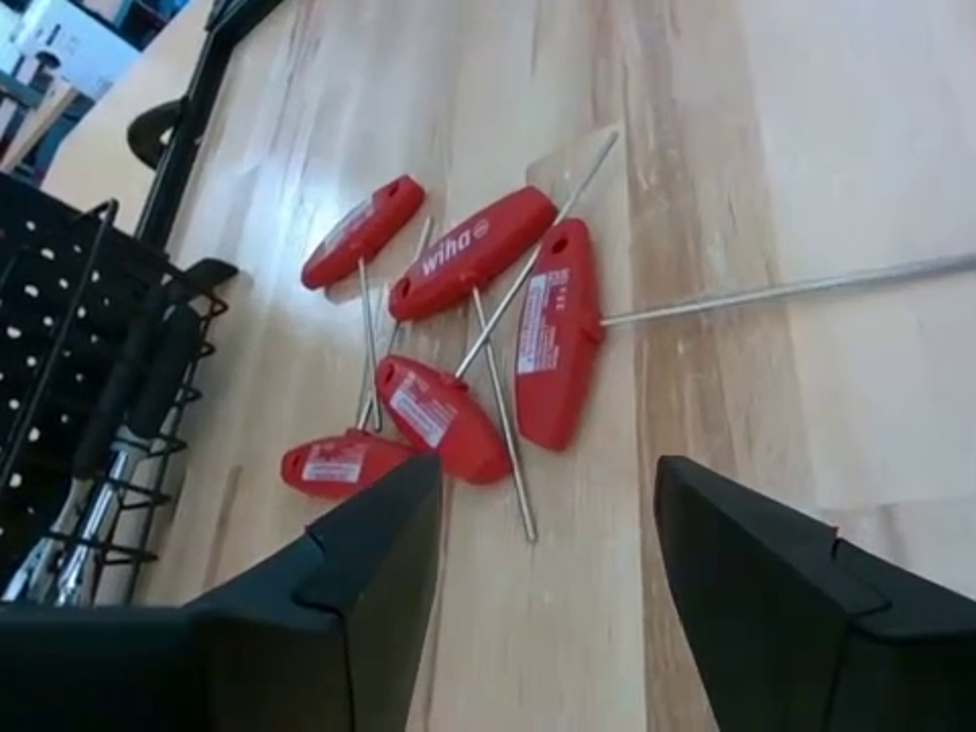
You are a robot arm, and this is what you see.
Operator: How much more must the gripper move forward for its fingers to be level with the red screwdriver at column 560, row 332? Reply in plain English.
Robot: Projected onto the approach axis, the distance from the fingertips to the red screwdriver at column 560, row 332 comes to 9.4 cm.
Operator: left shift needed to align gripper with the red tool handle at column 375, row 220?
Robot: yes
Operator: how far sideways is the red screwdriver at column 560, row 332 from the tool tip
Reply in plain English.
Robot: I need to move sideways to line up with the red screwdriver at column 560, row 332, and the move is 1.0 cm to the right.
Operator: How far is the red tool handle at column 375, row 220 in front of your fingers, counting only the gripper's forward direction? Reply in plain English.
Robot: Only counting the approach direction, the red tool handle at column 375, row 220 is forward of the fingertip plane by 20.8 cm.
